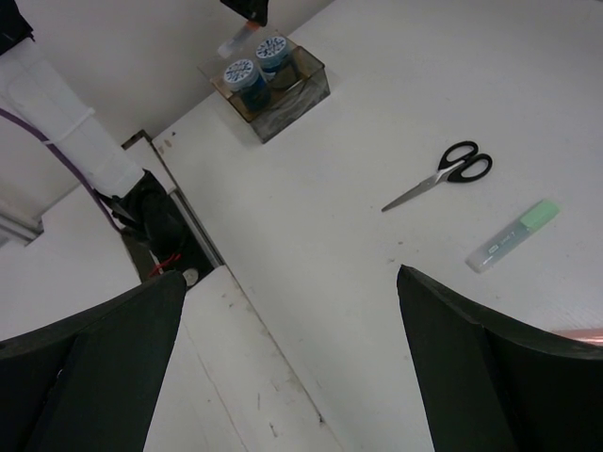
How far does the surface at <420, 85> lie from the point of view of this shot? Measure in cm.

59.9 cm

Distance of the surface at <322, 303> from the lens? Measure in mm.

479 mm

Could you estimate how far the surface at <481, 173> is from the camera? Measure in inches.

19.1 in

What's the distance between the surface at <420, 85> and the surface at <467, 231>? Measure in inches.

10.8 in

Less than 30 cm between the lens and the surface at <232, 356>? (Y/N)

N

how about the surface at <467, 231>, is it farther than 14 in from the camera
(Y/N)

Y

